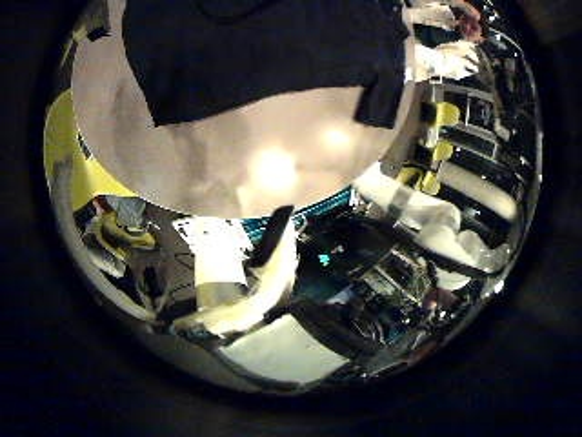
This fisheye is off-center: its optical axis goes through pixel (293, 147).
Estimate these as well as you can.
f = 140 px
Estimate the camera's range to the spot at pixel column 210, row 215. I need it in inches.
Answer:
I'd say 6.8 inches.
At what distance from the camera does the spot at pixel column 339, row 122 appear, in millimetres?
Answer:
Roughly 225 millimetres from the viewpoint.
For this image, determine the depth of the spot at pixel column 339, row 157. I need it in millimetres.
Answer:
About 248 millimetres from the camera.
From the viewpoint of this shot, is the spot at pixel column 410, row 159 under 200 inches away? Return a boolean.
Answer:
true
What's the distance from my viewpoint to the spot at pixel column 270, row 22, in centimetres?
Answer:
I'd say 11.9 centimetres.
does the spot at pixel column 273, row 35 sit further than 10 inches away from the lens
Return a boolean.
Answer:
false
